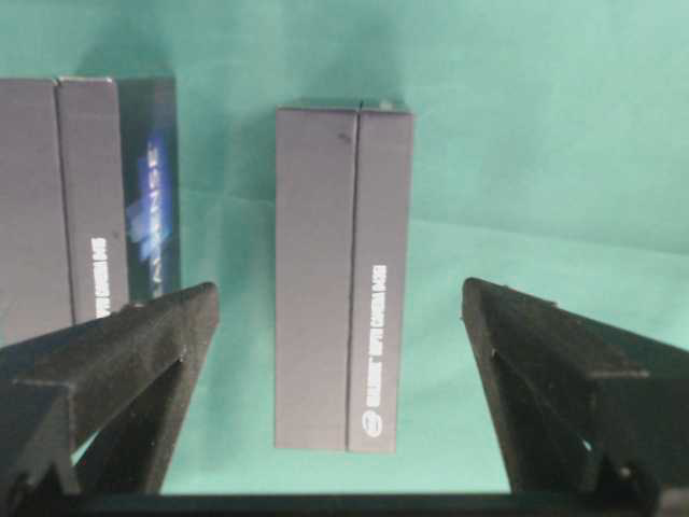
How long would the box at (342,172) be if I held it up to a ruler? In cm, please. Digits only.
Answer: 14.4
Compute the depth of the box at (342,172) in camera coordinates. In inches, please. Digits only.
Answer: 10.5
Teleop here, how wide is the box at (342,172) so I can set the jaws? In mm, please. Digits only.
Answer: 51
